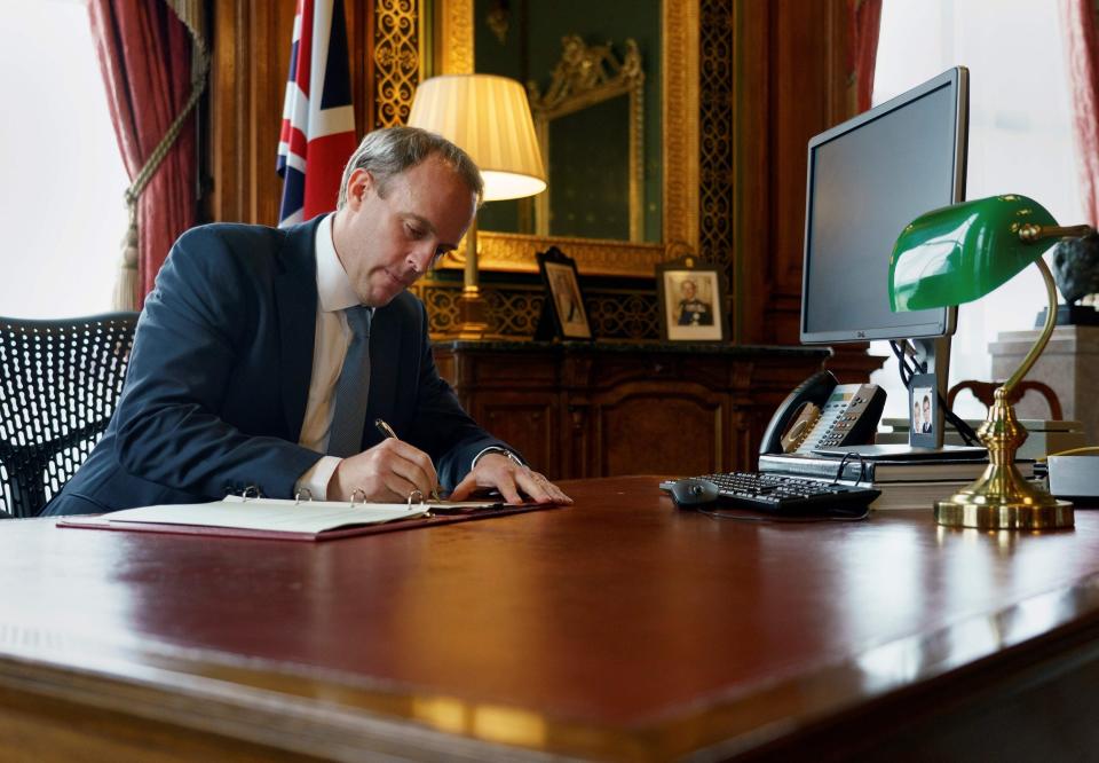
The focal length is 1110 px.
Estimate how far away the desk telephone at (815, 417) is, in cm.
191.4
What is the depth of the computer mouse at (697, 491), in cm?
147.6
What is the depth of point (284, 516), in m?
1.309
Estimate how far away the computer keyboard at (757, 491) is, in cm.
142.4
